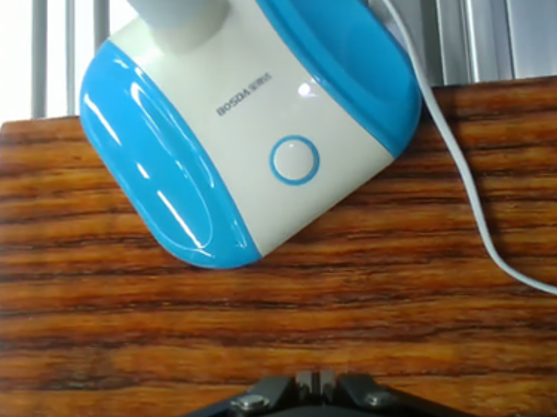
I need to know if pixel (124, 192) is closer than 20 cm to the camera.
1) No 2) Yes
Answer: 1)
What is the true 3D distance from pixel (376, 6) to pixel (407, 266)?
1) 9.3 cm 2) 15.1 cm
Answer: 2)
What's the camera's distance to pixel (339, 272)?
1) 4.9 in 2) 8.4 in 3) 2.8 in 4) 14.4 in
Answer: 4)
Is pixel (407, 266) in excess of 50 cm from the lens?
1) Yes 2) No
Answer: 2)
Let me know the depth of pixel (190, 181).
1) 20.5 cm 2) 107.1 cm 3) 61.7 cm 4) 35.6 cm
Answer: 4)
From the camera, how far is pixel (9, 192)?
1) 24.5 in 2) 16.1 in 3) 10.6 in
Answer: 2)
